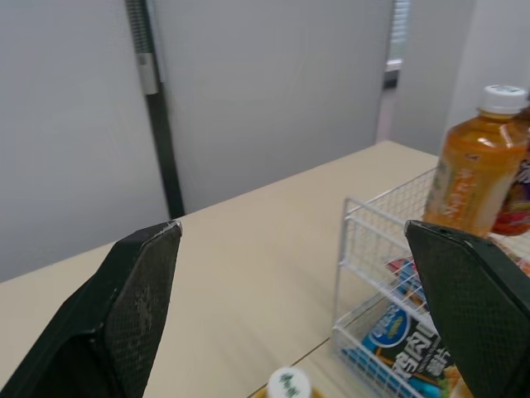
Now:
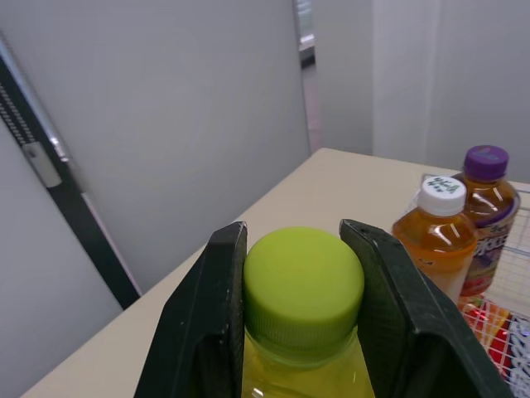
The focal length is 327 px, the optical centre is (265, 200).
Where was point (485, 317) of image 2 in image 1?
hidden
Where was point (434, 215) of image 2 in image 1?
[492, 113]
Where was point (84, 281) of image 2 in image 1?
[149, 189]
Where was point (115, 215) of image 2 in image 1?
[189, 142]
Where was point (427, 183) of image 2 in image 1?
[492, 87]
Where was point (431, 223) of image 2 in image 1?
[487, 123]
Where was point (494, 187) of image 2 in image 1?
out of view
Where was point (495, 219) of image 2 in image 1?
out of view
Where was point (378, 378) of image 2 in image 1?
on the gripper
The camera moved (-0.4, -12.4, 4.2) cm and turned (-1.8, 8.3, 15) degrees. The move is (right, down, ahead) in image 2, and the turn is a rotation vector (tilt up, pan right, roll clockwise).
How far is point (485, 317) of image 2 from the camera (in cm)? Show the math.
In image 1: hidden, so can't triangulate
Depth ≈ 36.6 cm
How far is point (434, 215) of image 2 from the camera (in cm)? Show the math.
In image 1: (492, 113)
Lens distortion: small
Corrected for the turn = (492, 113) rotated by (1.8, -8.3, -15) degrees = (402, 63)
Parallax in y = 63 − 215 = -152 px
Pixels from centre = 63 − 200 = -137 px
Depth = (focal length × move down − pixels from centre × move ahead) ÷ parallax = (327 × (-12.4) − (-137) × 4.2) ÷ (-152) = (-4054.8 − (-575.4)) ÷ (-152) = -3479.4 ÷ (-152) = 22.9 cm
